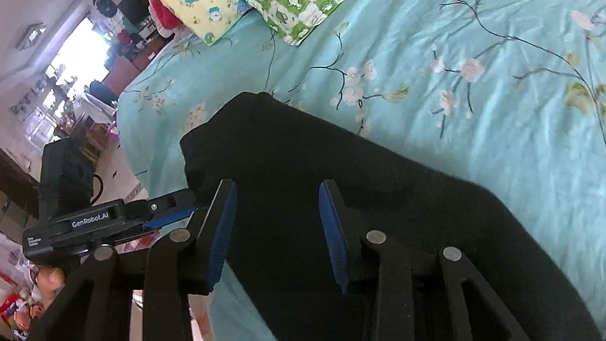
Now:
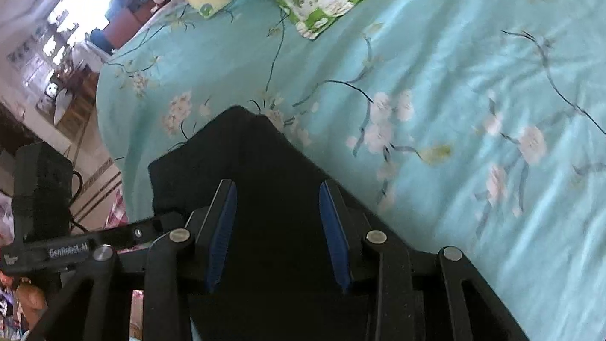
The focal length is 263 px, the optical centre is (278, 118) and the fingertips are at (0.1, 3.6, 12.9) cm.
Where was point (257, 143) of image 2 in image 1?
[264, 111]
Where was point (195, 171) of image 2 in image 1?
[218, 137]
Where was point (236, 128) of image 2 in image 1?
[246, 105]
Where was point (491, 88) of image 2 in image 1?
[433, 43]
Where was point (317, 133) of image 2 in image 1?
[309, 102]
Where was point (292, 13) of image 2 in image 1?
[280, 29]
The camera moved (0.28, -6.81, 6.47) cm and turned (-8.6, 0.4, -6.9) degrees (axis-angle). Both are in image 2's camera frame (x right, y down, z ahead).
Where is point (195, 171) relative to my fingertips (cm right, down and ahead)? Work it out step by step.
In image 1: (218, 137)
Lens distortion: small
Without the rotation = (218, 137) rotated by (8.6, -0.4, 6.9) degrees = (216, 90)
Shift in y = 90 - 171 = -81 px
Pixels from centre = 90 - 118 = -28 px
Depth = (focal length × move down - pixels from centre × move ahead) / shift = (263 × (-6.81) - (-28) × 6.47) / (-81) = (-1791.03 - (-181.16)) / (-81) = -1609.87 / (-81) = 19.9 cm
Right of the camera ≈ -6.5 cm
Down from the camera ≈ 4.2 cm
Offset = (right, down, depth) - fingertips = (-6.5, 4.2, 19.9) - (0.1, 3.6, 12.9) = (-6.6, 0.6, 7.0) cm
Between the fingers? no
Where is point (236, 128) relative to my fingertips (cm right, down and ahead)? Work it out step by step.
In image 1: (246, 105)
Lens distortion: small
Without the rotation = (246, 105) rotated by (8.6, -0.4, 6.9) degrees = (248, 61)
Shift in y = 61 - 128 = -67 px
Pixels from centre = 61 - 118 = -57 px
Depth = (focal length × move down - pixels from centre × move ahead) / shift = (263 × (-6.81) - (-57) × 6.47) / (-67) = (-1791.03 - (-368.79)) / (-67) = -1422.24 / (-67) = 21.2 cm
Right of the camera = (x - centre x) × depth / focal length = (236 - 278) × 21.2 / 263 = -3.4 cm
Down from the camera = (y - centre y) × depth / focal length = (128 - 118) × 21.2 / 263 = 0.8 cm
Offset = (right, down, depth) - fingertips = (-3.4, 0.8, 21.2) - (0.1, 3.6, 12.9) = (-3.5, -2.8, 8.3) cm
Between the fingers? no
